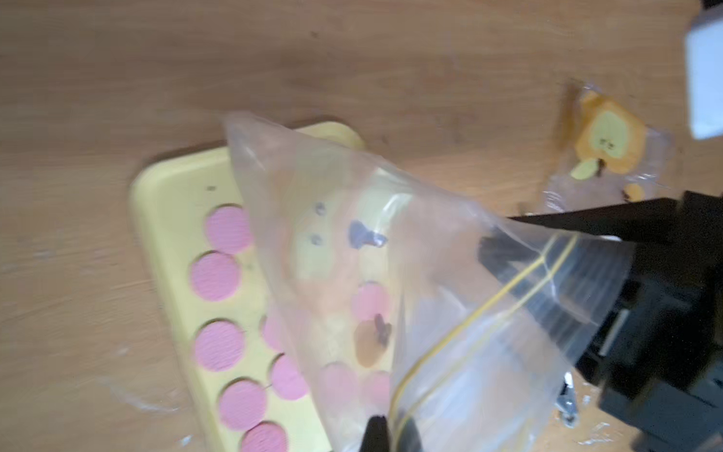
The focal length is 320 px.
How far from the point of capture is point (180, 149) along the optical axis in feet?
1.08

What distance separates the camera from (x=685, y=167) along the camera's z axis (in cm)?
46.3

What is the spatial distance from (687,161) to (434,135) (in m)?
0.42

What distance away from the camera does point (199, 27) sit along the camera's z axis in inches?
13.70

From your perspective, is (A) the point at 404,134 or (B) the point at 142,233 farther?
(A) the point at 404,134

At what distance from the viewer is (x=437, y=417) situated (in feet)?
0.27

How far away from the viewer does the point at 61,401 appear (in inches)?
11.08

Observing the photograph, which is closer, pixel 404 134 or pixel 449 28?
pixel 404 134

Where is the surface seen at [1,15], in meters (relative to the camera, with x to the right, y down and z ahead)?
(-0.306, -0.167, 0.315)

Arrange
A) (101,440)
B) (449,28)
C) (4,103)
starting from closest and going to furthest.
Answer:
1. (101,440)
2. (4,103)
3. (449,28)

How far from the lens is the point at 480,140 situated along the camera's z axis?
0.40m

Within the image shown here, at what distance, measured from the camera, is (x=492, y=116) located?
0.41 m

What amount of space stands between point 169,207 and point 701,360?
368 millimetres

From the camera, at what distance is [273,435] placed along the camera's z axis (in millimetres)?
306

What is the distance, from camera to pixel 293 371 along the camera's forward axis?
317 mm

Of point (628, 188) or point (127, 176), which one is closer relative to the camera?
point (127, 176)

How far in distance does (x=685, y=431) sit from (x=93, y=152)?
428 millimetres

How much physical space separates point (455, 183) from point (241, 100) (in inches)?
9.67

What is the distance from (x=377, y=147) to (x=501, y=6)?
25.7cm

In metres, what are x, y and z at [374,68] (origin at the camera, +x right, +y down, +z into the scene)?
(0.017, -0.166, 0.382)

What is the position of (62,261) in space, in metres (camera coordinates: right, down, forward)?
(-0.254, 0.029, 0.296)

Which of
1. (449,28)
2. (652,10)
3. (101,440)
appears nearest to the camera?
(101,440)

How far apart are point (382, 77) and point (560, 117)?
0.25m
